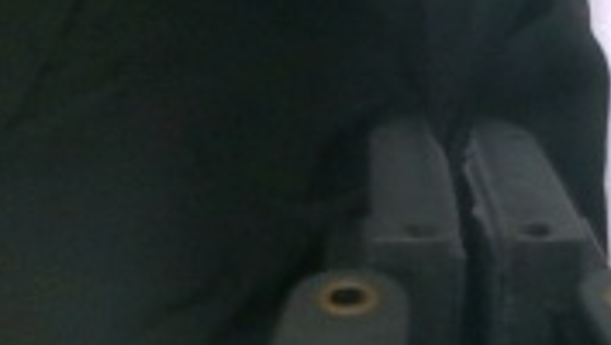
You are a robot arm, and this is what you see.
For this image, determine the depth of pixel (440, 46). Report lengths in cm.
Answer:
13.1
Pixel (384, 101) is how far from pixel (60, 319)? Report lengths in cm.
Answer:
6.7
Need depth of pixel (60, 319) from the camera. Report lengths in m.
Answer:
0.134
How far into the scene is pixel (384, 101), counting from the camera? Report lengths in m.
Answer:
0.134
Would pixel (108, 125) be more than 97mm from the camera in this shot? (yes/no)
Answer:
yes
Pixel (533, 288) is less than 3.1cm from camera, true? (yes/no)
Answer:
no
